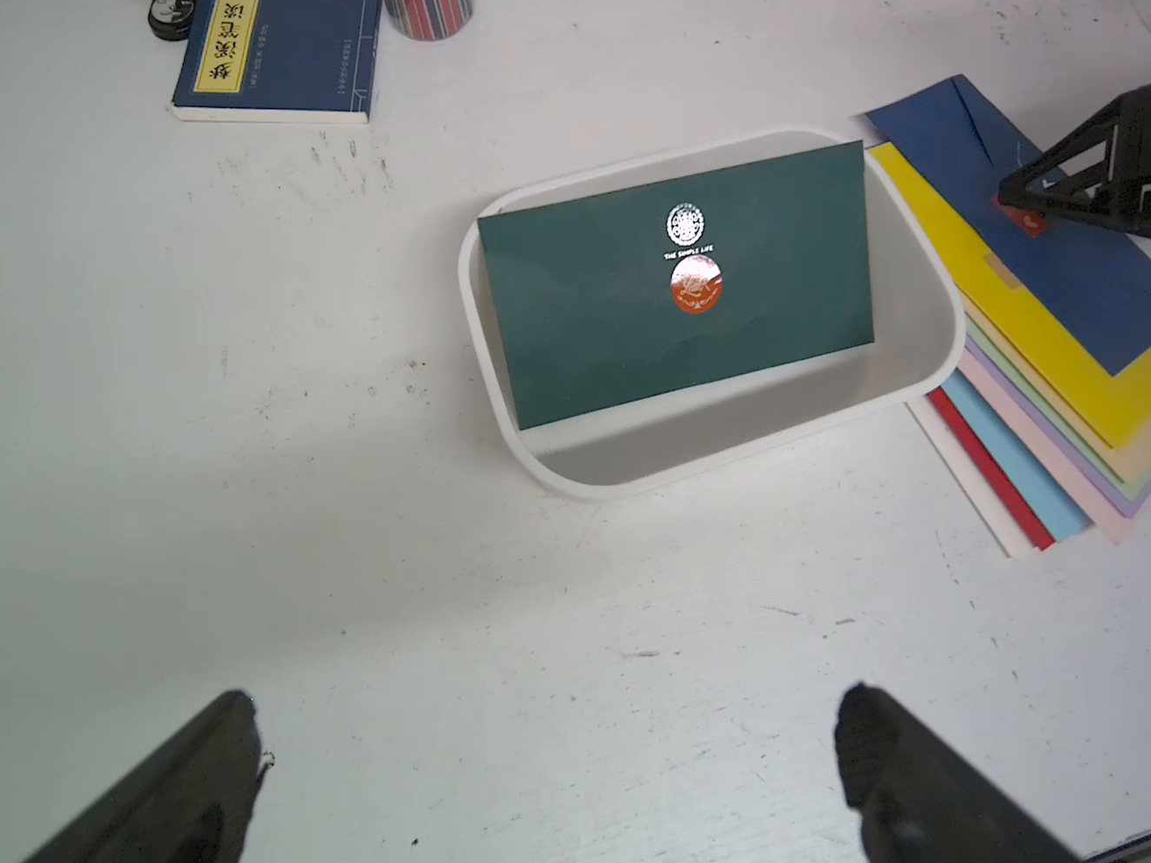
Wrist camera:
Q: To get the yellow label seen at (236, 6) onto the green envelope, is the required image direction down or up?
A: down
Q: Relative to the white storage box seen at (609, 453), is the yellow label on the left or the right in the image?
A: left
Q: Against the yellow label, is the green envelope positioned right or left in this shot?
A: right
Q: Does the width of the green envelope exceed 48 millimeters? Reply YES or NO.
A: YES
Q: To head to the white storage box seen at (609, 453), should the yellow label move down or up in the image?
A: down
